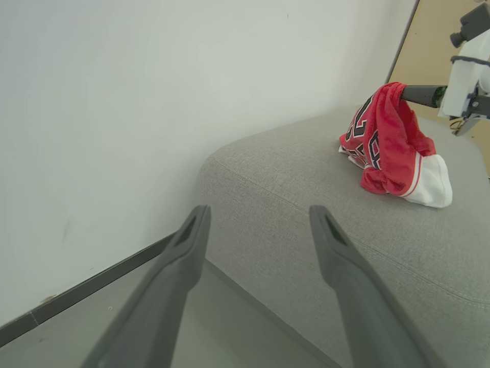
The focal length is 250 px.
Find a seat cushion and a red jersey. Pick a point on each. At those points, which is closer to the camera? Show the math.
Seat cushion: pixel (293, 171), depth ≈ 43.0 cm
Red jersey: pixel (388, 143), depth ≈ 34.9 cm
Comparison: 34.9 < 43.0
Closer to the camera: red jersey
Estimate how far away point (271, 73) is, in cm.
67.5
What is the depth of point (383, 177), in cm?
36.3
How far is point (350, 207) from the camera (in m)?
0.370
